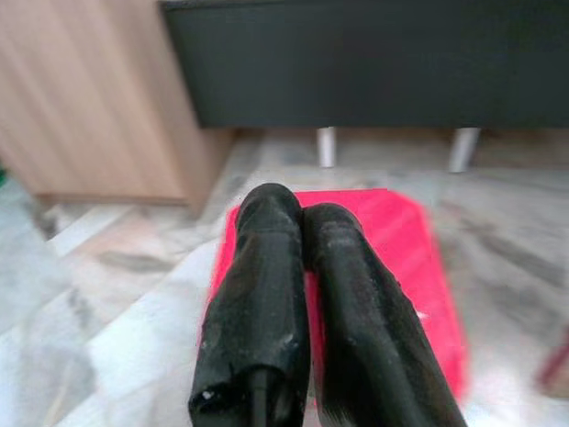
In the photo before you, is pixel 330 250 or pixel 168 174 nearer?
pixel 330 250

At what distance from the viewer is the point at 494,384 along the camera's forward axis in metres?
0.745

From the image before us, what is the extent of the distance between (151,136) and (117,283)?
1.348ft

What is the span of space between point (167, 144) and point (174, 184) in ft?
0.455

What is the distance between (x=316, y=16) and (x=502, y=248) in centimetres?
72.6

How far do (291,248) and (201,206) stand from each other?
1.103m

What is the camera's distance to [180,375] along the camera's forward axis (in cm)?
81.8

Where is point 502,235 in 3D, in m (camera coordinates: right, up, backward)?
(0.567, -0.058, -0.963)

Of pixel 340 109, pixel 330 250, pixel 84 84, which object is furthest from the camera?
pixel 340 109

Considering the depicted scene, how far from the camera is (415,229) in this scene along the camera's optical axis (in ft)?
1.493

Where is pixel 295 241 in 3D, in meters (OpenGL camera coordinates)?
(0.002, -0.005, -0.072)

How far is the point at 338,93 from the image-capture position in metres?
0.932

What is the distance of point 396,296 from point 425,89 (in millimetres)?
941

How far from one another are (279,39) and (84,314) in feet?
2.762

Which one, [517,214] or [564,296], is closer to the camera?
[564,296]

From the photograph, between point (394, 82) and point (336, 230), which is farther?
point (394, 82)

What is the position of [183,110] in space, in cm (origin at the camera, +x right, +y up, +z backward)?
(-27.5, 27.7, -99.6)

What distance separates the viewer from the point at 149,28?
839mm

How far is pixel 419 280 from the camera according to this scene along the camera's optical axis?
1.322 feet

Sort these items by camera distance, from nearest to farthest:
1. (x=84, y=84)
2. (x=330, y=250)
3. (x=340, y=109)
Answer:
(x=330, y=250), (x=84, y=84), (x=340, y=109)

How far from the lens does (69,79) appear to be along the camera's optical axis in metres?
0.845

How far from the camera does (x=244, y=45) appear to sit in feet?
2.898

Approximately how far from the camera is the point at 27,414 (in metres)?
0.803
